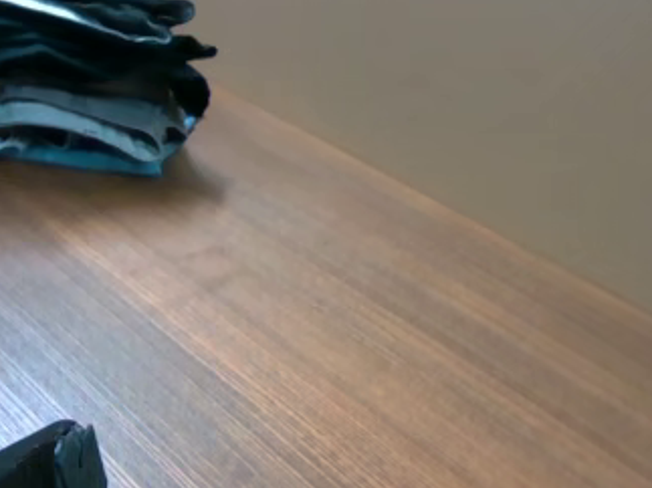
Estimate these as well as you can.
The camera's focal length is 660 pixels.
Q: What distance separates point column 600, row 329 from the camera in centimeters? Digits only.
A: 54.1
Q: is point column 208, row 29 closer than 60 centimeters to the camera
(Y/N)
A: N
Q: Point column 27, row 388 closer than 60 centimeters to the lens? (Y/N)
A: Y
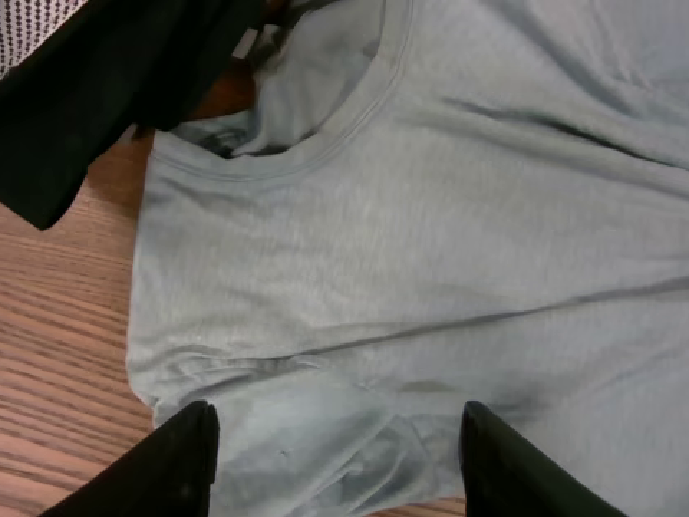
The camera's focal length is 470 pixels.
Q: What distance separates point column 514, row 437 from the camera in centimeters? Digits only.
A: 7.6
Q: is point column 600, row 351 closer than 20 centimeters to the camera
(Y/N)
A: N
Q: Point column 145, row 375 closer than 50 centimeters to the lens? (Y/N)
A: Y
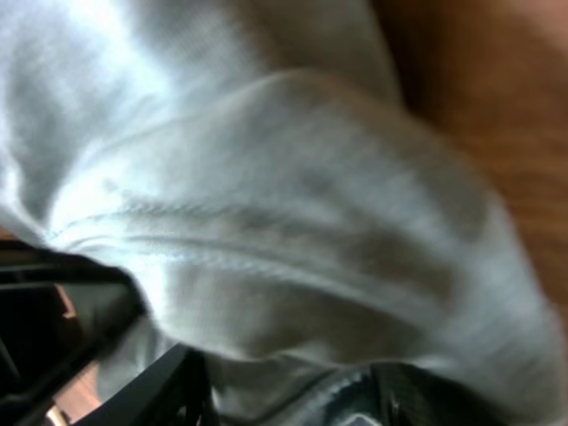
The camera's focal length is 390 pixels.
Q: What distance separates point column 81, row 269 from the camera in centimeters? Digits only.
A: 13.9
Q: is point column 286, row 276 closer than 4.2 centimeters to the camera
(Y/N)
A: N
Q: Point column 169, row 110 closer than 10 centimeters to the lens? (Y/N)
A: Y
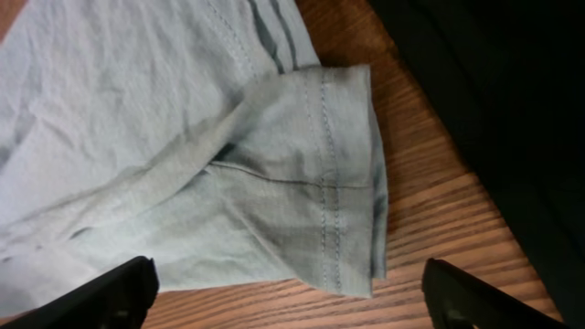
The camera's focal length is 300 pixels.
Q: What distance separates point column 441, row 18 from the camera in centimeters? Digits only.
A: 10.2
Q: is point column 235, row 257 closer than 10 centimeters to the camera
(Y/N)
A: N
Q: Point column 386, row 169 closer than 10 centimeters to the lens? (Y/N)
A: N
